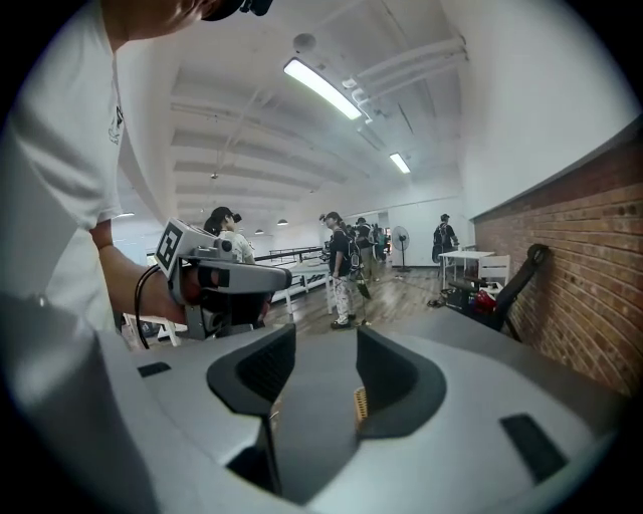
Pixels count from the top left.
Operator: how far away is the point at (400, 146) from the camera in this shot
Use m. Tell me briefly.
Robot: It's about 2.63 m away.
Operator: how far away is the point at (354, 207) from the camera in this shot
Use m. Tell me briefly.
Robot: It's about 5.81 m away.
Operator: how far away is the point at (407, 187) from the camera in this shot
Use m. Tell me briefly.
Robot: It's about 4.43 m away.
Operator: how far away is the point at (436, 141) from the camera in this shot
Use m. Tell me briefly.
Robot: It's about 2.38 m away.
Operator: how far away is the point at (435, 134) from the camera in this shot
Use m. Tell me briefly.
Robot: It's about 2.15 m away.
Operator: how far away is the point at (402, 138) from the camera in this shot
Use m. Tell me briefly.
Robot: It's about 2.33 m away.
